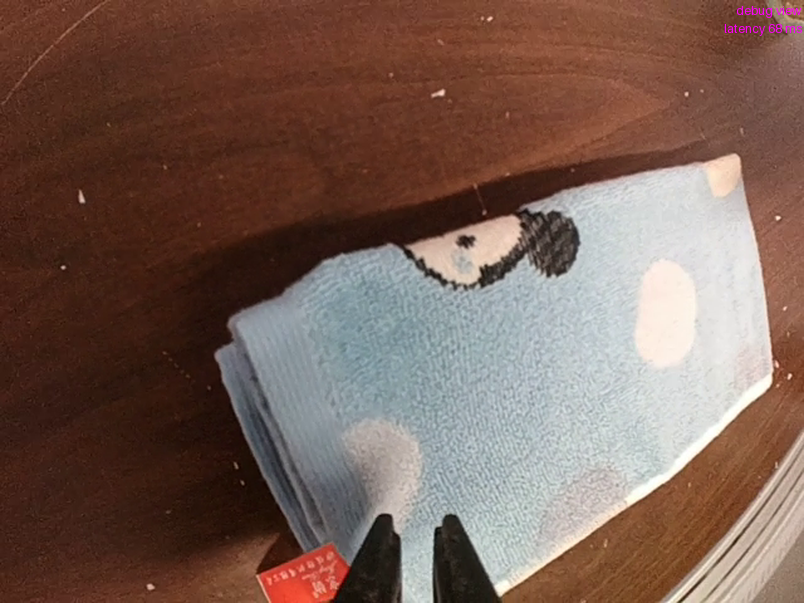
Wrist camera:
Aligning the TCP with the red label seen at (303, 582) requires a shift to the left.
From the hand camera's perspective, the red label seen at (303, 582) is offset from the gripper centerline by 29 millimeters down.
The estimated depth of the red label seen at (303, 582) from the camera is 105 millimeters.
